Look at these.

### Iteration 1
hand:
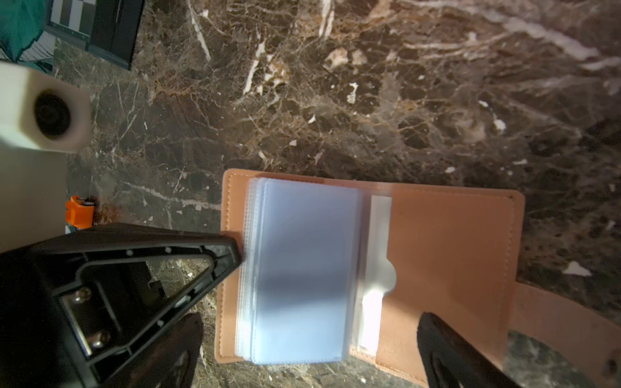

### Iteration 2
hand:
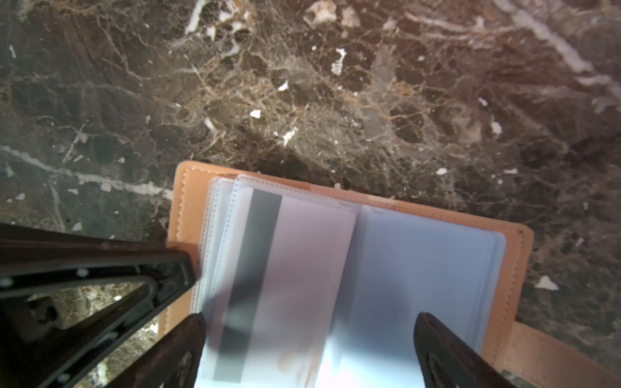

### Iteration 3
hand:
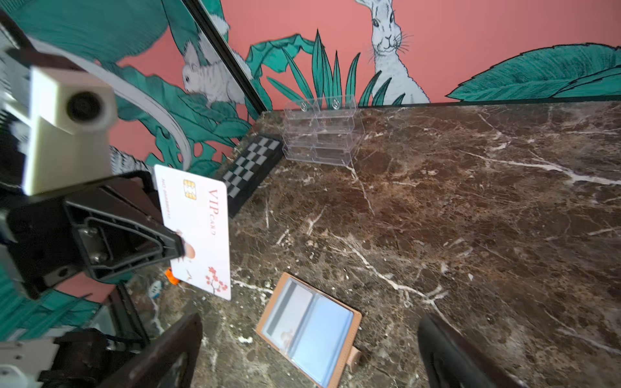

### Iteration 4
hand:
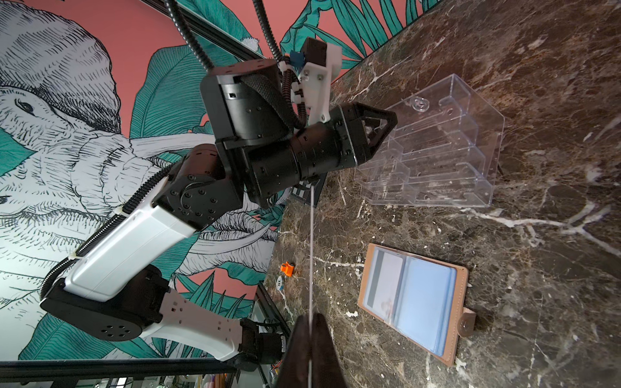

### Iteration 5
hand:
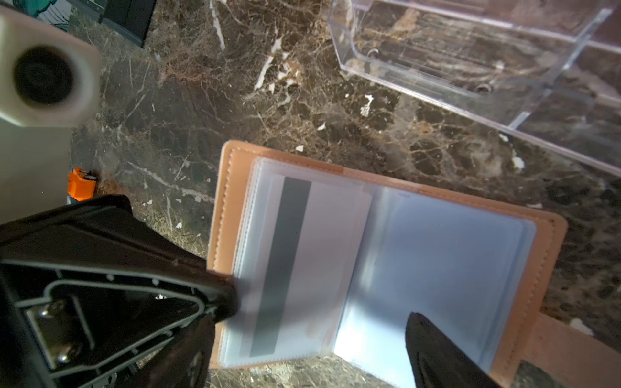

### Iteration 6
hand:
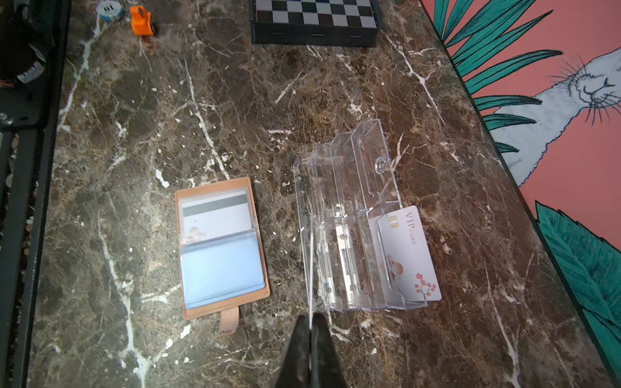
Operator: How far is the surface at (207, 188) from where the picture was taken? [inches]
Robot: 12.2 inches
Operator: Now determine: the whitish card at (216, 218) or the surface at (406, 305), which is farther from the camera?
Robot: The whitish card at (216, 218)
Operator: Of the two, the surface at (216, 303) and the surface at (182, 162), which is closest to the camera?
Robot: The surface at (216, 303)
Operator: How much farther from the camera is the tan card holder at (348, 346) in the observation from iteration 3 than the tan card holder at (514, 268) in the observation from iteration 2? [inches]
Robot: 8.0 inches
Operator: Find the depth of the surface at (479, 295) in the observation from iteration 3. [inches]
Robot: 10.8 inches
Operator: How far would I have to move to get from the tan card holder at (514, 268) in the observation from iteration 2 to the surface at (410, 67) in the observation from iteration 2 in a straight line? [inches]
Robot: 4.0 inches
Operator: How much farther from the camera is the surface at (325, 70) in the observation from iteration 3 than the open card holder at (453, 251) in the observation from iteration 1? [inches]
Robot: 19.4 inches
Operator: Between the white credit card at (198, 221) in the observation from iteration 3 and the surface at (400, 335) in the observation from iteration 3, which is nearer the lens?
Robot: The white credit card at (198, 221) in the observation from iteration 3
